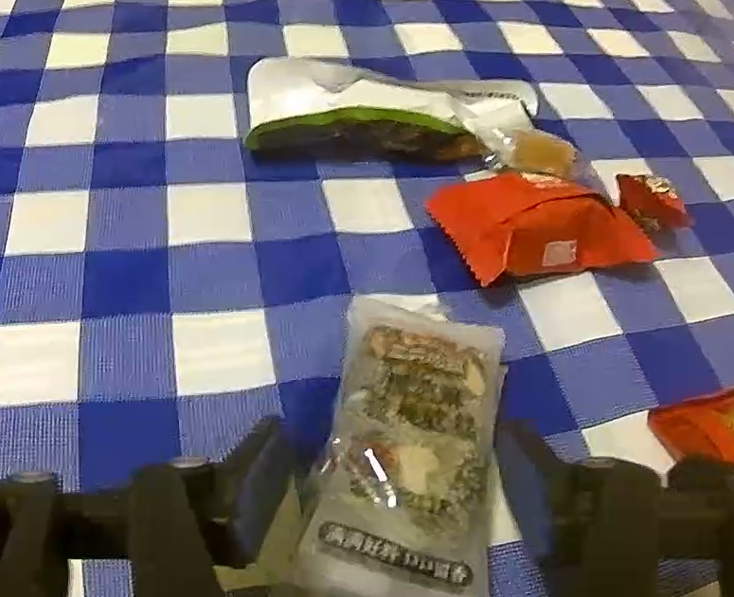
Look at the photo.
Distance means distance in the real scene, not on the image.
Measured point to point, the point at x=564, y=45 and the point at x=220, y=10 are 173 mm apart.
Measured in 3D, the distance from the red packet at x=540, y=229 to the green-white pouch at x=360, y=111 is 77 mm.
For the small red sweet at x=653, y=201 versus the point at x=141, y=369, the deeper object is the small red sweet at x=653, y=201.
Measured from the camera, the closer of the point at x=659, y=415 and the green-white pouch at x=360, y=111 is the point at x=659, y=415.
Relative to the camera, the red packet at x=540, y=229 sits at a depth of 214 mm.
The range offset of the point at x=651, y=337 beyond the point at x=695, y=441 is 36 mm.
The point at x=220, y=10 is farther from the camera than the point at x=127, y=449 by 145 mm.
